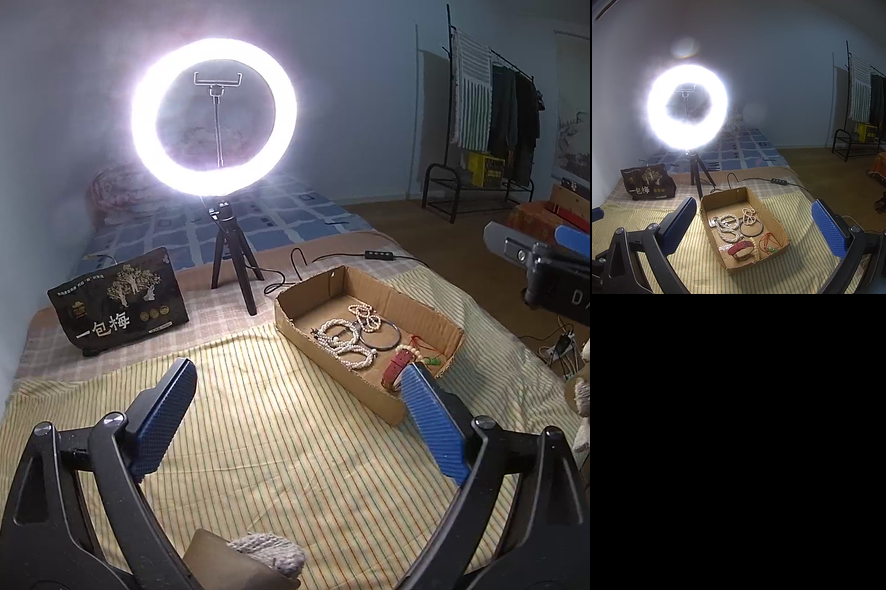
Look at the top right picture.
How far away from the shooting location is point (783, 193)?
1.668 feet

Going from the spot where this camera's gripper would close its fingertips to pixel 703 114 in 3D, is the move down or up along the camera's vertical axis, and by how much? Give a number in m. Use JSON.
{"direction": "up", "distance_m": 0.154}

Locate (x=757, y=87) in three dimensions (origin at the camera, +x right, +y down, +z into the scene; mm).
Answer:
(224, -741, 1624)

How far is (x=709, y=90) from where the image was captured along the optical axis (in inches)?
16.31

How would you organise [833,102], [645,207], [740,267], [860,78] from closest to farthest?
[740,267] < [645,207] < [860,78] < [833,102]

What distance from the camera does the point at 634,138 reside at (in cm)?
77.8

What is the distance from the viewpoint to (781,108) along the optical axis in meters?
1.729

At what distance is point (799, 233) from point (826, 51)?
2331 millimetres

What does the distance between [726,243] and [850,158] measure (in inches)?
79.22

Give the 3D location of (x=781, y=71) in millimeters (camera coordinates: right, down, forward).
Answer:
(522, -995, 1552)

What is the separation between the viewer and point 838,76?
1547mm

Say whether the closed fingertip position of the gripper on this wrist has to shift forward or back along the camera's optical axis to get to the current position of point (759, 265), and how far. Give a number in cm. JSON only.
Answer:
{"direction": "forward", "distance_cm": 11.7}

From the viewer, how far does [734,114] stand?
120.6 centimetres

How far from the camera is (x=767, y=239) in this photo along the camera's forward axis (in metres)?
0.312

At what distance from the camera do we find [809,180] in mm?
1133

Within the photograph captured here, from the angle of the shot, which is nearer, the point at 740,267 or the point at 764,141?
the point at 740,267

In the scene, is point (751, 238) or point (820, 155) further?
point (820, 155)

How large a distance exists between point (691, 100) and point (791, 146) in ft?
5.779

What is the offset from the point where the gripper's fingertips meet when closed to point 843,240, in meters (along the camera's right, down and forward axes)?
(0.044, 0.006, -0.078)

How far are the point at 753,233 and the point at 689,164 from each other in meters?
0.593

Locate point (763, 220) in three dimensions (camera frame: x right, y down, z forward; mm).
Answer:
(70, 222, 372)

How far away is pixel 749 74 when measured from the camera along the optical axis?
5.118ft

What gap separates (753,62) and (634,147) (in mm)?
1561

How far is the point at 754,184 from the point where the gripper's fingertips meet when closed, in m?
0.477

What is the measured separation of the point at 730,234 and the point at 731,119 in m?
0.999

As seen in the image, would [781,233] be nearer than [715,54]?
Yes

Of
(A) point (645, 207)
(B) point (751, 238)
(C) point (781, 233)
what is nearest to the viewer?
(C) point (781, 233)
